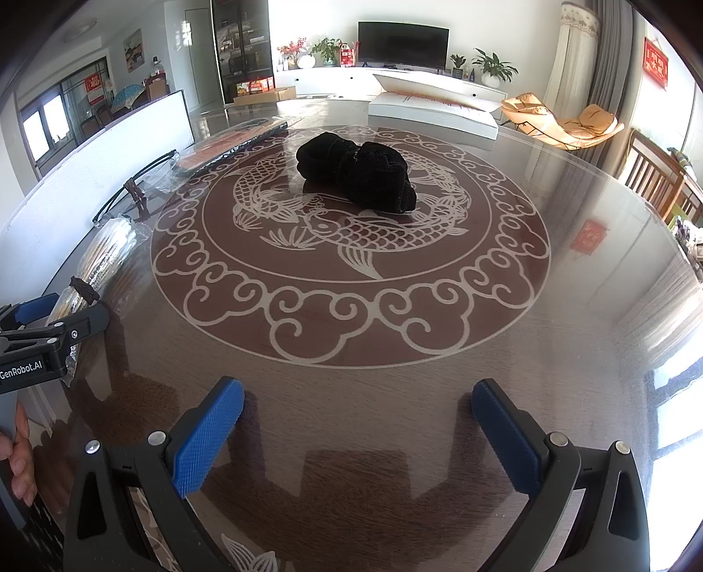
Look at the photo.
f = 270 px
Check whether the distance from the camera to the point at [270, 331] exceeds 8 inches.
No.
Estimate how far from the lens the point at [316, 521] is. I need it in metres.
0.080 metres.
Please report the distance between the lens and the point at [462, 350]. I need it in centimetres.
12.5 centimetres.
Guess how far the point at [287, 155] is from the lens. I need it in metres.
0.257 metres.
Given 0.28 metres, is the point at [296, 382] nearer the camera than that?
Yes.
